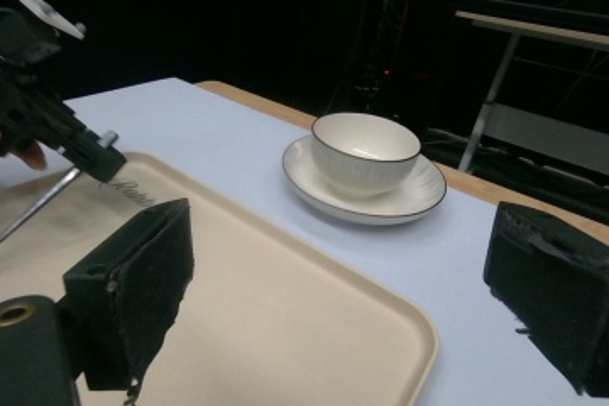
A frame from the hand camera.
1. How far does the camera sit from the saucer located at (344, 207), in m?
I'd say 0.377 m.
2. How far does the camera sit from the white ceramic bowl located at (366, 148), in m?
I'd say 0.423 m.
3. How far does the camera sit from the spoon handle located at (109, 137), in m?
I'd say 0.303 m.
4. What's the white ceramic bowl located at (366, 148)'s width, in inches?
About 4.3 in.
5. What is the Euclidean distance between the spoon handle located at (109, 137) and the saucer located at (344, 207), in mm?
Looks like 224 mm.
